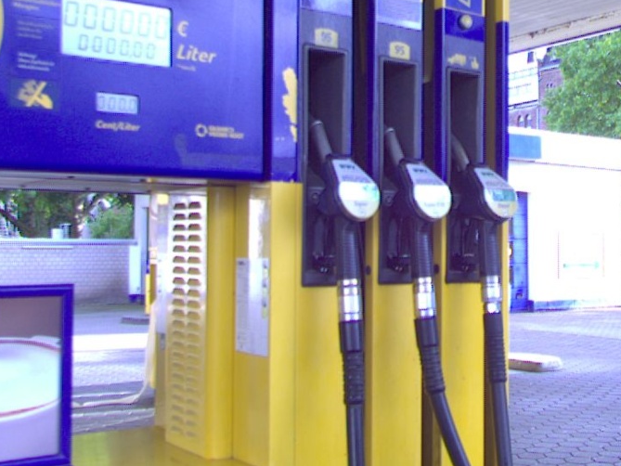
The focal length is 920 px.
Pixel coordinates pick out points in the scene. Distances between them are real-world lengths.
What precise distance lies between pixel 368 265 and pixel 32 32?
62.8ft

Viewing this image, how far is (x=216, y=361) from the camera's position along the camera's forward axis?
8.98 metres

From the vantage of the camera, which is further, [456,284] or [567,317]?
[567,317]

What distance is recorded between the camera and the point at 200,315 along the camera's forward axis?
8781mm

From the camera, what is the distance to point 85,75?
4.98 feet

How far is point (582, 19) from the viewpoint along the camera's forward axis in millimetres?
13031

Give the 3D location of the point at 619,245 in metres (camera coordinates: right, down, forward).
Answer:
(8.54, 0.34, 24.59)

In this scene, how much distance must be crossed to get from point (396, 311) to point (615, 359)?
358 centimetres

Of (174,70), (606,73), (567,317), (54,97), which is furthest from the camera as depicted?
(606,73)

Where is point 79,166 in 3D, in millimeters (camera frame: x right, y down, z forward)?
(-350, -99, 1493)

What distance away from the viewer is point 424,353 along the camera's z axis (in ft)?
34.0

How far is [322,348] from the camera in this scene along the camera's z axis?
1415 centimetres

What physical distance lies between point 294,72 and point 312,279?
19.2m

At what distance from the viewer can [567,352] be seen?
1330 cm

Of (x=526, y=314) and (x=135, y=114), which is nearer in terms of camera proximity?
(x=135, y=114)

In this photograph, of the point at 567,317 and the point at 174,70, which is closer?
the point at 174,70

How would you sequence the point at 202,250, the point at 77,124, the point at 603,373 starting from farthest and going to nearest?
the point at 603,373 → the point at 202,250 → the point at 77,124

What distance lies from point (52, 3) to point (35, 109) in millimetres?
300

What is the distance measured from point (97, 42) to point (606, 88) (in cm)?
3879

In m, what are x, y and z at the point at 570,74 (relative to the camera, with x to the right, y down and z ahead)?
(12.59, -7.40, 43.27)

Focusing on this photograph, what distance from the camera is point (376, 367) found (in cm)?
1028

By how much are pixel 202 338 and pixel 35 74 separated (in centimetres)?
747

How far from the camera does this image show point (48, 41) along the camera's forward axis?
1283 mm
